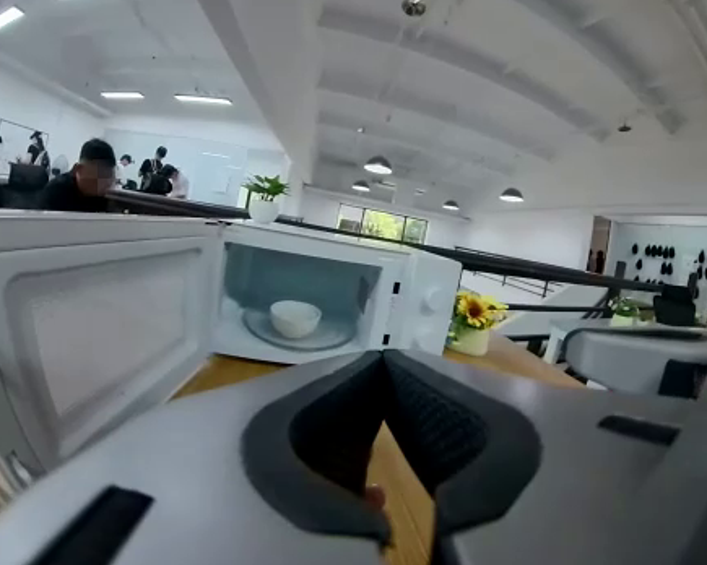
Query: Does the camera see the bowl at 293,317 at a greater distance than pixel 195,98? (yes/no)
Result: No
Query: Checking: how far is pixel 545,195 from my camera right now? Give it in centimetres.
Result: 444.2 centimetres
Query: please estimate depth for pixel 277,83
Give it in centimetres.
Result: 201.8 centimetres
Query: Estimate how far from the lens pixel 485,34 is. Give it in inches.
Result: 71.3 inches
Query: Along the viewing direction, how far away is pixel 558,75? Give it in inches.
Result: 78.7 inches
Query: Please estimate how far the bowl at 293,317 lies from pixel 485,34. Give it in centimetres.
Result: 379.4 centimetres
